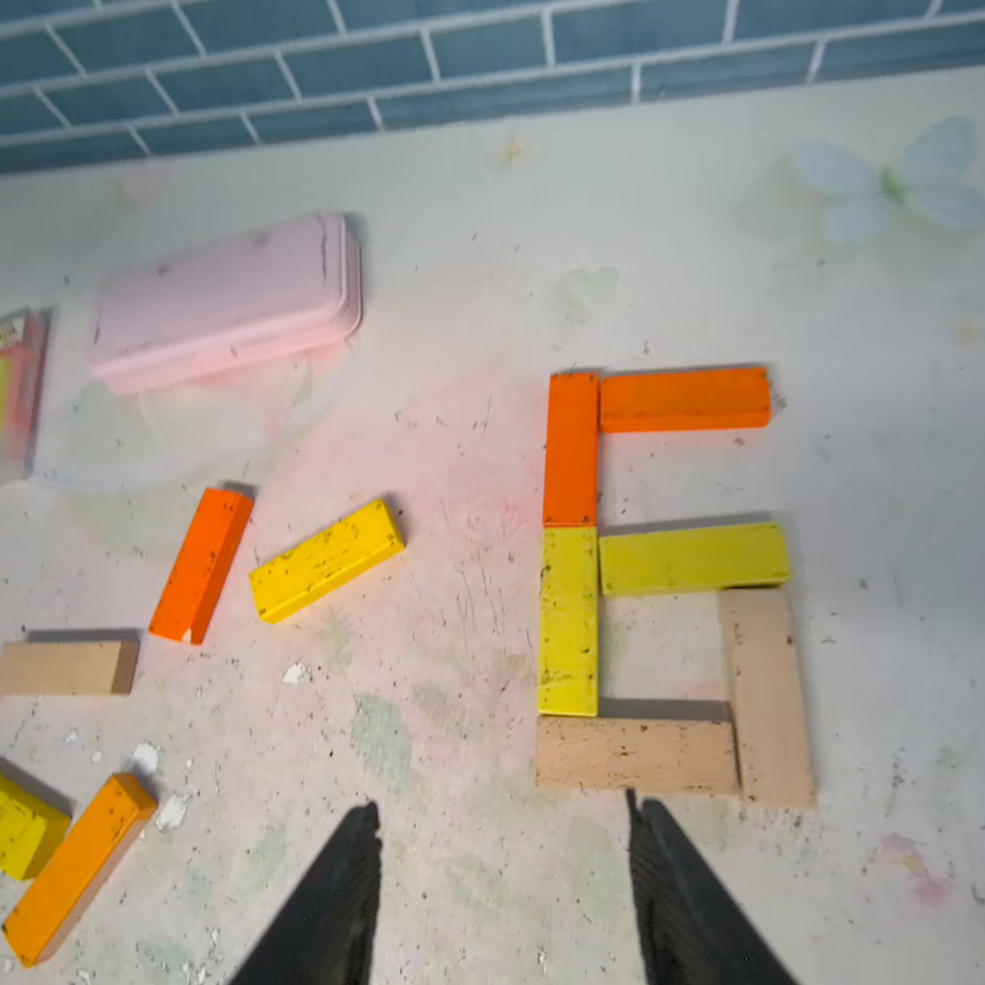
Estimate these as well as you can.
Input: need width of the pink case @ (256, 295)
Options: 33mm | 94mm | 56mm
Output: 94mm
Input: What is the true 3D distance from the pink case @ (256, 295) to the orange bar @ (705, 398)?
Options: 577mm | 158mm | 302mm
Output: 302mm
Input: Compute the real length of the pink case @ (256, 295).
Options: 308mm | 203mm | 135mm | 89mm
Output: 203mm
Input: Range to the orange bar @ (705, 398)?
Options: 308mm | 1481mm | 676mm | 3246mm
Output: 308mm
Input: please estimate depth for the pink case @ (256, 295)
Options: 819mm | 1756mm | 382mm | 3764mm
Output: 382mm
